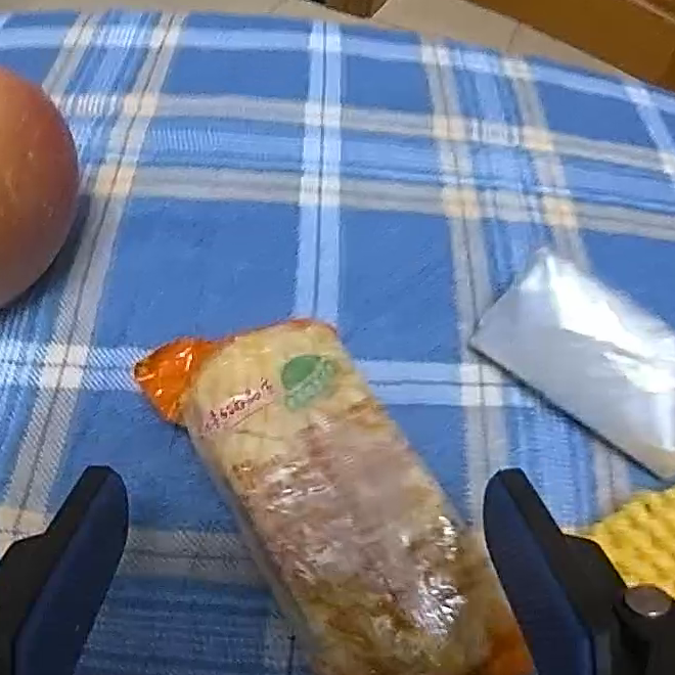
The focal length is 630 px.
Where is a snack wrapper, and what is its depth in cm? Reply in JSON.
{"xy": [391, 599], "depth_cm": 11.5}
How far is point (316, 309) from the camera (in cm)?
17.2
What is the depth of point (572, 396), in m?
0.152
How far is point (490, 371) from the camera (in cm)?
16.7
